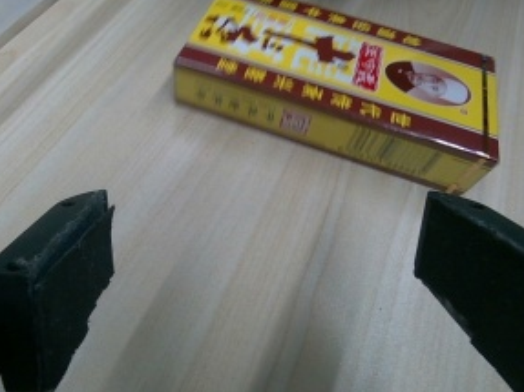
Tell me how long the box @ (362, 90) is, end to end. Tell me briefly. 12.0cm or so.
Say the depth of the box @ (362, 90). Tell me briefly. It's roughly 14.9cm from the lens.
